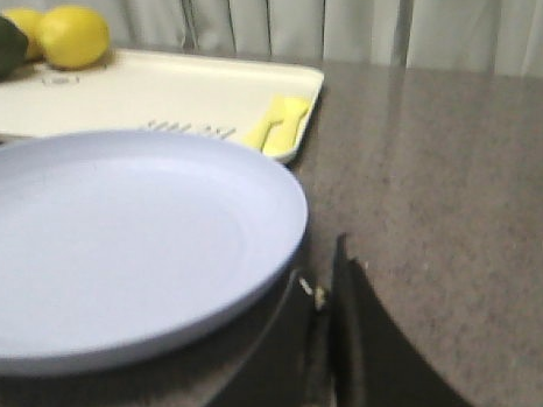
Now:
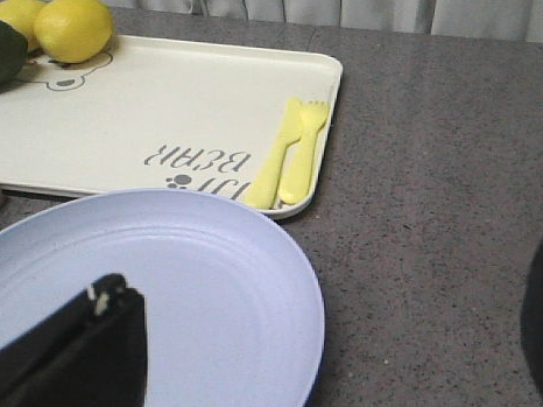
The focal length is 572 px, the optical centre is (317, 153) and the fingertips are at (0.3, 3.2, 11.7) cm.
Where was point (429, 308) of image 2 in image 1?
[407, 232]
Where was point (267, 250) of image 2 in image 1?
[253, 175]
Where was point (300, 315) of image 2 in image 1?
[284, 209]
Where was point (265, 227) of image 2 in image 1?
[251, 158]
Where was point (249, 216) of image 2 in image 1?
[238, 151]
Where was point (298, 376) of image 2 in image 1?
[282, 247]
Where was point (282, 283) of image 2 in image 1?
[269, 192]
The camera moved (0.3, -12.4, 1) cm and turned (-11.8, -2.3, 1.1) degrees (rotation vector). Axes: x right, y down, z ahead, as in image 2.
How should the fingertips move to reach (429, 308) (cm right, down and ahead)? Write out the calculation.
Same point in image 1: (407, 232)
Lens distortion: small
Corrected for the turn = (407, 232) rotated by (11.8, 2.3, -1.1) degrees = (430, 112)
Disparity in y = 112 - 308 = -196 px
Pixels from centre = 112 - 153 = -41 px
Depth = (focal length * move down - pixels from centre * move ahead) / disparity = (572 * (-12.4) - (-41) * 1) / (-196) = (-7092.8 - (-41)) / (-196) = -7051.8 / (-196) = 36.0 cm
Right of the camera = (x - centre x) * depth / focal length = (429 - 317) * 36.0 / 572 = 7.0 cm
Down from the camera = (y - centre y) * depth / focal length = (308 - 153) * 36.0 / 572 = 9.8 cm
From the fingertips = (right, down, depth) - fingertips = (7.0, 9.8, 36.0) - (0.3, 3.2, 11.7) = (6.7, 6.6, 24.3) cm
Between the fingers? no
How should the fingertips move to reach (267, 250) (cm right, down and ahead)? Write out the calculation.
Same point in image 1: (253, 175)
Lens distortion: small
Corrected for the turn = (253, 175) rotated by (11.8, 2.3, -1.1) degrees = (275, 57)
Disparity in y = 57 - 250 = -193 px
Pixels from centre = 57 - 153 = -96 px
Depth = (focal length * move down - pixels from centre * move ahead) / disparity = (572 * (-12.4) - (-96) * 1) / (-193) = (-7092.8 - (-96)) / (-193) = -6996.8 / (-193) = 36.3 cm
Right of the camera = (x - centre x) * depth / focal length = (267 - 317) * 36.3 / 572 = -3.2 cm
Down from the camera = (y - centre y) * depth / focal length = (250 - 153) * 36.3 / 572 = 6.2 cm
From the fingertips = (right, down, depth) - fingertips = (-3.2, 6.2, 36.3) - (0.3, 3.2, 11.7) = (-3.5, 3.0, 24.6) cm
Between the fingers? no
